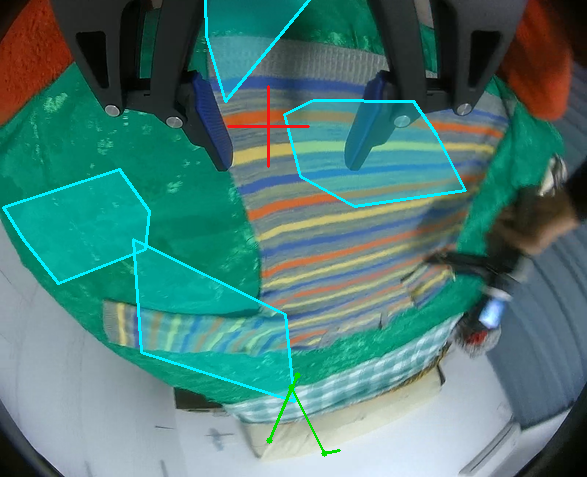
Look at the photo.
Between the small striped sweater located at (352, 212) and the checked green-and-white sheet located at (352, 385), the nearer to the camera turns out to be the small striped sweater.
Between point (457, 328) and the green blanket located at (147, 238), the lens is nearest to the green blanket located at (147, 238).
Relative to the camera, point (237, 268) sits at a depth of 24.4 cm.
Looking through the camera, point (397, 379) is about 127.9 cm away.
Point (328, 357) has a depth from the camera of 63.3 cm.
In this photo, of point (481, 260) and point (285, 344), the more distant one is point (285, 344).
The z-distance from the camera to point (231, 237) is 21.4 cm.
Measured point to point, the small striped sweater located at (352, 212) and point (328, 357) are 59.3 cm apart.
